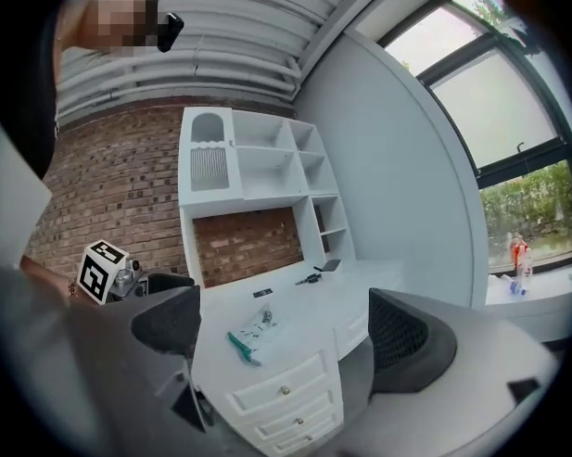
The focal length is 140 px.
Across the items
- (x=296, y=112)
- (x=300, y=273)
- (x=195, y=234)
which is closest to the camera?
(x=195, y=234)

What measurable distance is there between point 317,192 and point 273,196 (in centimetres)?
32.3

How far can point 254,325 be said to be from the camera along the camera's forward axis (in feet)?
1.291

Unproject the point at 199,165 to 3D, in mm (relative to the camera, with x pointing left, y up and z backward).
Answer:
(429, 312, -591)

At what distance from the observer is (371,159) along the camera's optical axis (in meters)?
0.810

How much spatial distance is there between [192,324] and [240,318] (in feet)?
1.742

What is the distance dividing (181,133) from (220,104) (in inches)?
33.74

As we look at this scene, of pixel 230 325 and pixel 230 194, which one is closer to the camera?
pixel 230 325

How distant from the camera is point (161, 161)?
2.430 ft

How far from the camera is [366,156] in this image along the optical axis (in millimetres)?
827

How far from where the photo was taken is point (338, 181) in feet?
3.382

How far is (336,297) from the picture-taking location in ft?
1.699

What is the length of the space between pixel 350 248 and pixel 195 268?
3.219 ft

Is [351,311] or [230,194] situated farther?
[230,194]

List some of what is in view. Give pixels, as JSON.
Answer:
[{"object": "drawers", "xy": [283, 390]}]

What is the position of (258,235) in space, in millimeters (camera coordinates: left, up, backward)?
(201, -54, -997)

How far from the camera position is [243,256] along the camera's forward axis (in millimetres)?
926

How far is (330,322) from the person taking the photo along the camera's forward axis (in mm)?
369
